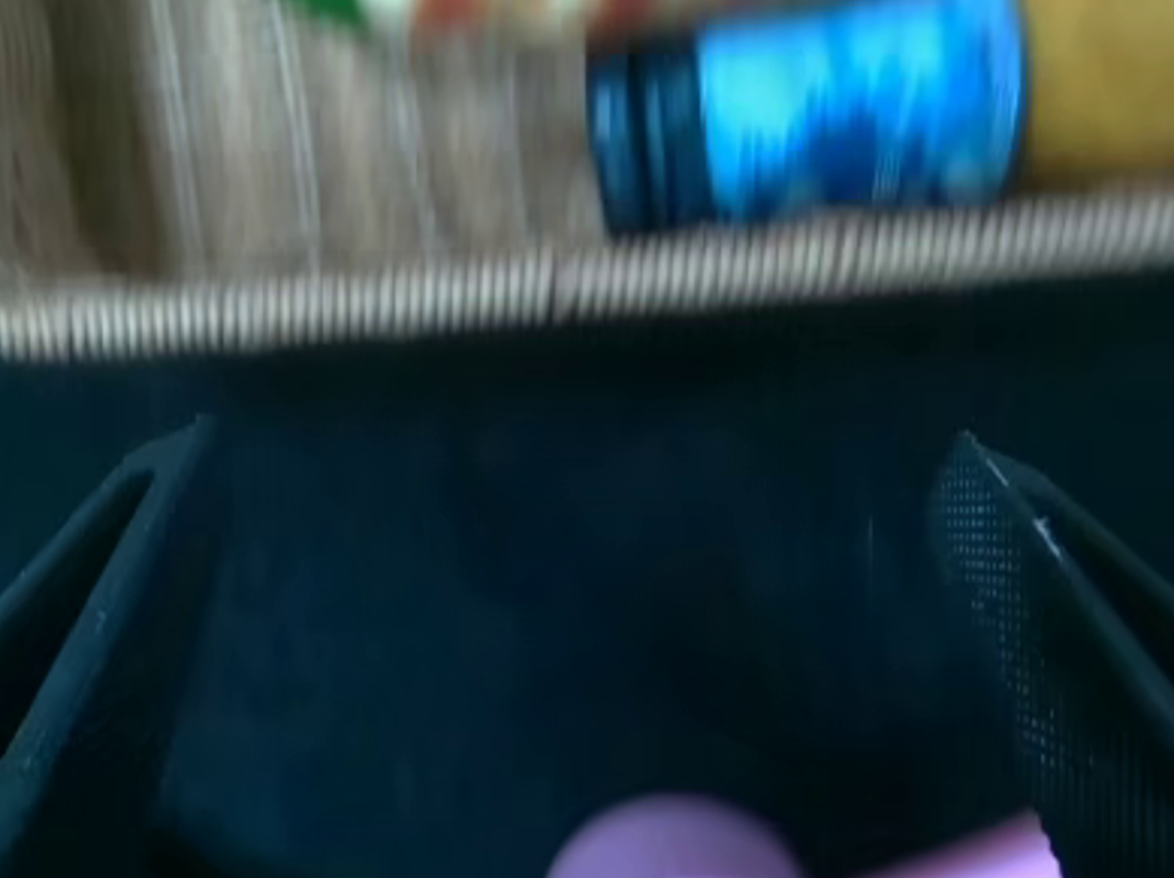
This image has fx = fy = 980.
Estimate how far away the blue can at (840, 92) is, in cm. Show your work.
True size ≈ 8.5 cm
Endpoints: (588, 115), (1024, 76)
Size in pixels = √((1024 − 588)² + (115 − 76)²) = 438 px
Depth = focal length × true size / size in pixels = 980 × 8.5 / 438 = 19.0 cm
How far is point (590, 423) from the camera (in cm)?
26.3
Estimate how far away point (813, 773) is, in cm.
27.8
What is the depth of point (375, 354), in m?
0.26
